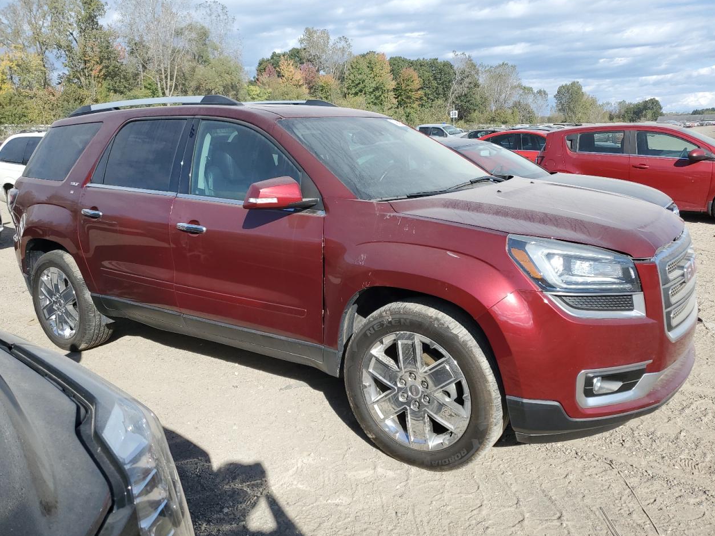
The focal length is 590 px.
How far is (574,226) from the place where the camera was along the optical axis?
276cm

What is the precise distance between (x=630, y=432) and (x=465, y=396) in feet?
3.83

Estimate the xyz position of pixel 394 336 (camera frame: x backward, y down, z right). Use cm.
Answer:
(-294, 34, 18)

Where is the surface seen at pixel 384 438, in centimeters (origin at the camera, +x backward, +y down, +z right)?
(-308, 88, 14)

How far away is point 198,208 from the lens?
3.63 meters

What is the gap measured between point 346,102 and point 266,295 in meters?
49.5

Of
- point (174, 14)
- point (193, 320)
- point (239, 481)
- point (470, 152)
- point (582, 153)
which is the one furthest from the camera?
point (174, 14)

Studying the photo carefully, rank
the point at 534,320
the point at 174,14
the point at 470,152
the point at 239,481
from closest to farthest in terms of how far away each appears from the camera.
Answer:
the point at 534,320
the point at 239,481
the point at 470,152
the point at 174,14

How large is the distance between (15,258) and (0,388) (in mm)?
8326

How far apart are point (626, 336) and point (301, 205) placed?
172cm

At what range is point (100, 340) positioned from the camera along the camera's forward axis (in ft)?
15.6

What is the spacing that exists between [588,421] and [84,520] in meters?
2.09

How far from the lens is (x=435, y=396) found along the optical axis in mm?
2871

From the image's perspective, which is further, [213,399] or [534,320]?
[213,399]

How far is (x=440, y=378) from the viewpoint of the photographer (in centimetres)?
285

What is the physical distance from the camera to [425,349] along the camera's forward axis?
291 cm

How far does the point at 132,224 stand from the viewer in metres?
3.92

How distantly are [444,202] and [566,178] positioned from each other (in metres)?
4.22

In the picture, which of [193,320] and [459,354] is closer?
[459,354]

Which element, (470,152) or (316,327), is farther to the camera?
(470,152)

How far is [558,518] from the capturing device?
2.62m

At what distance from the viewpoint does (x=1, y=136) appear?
36174 millimetres

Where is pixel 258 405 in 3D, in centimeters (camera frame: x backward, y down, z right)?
(-377, 87, -63)
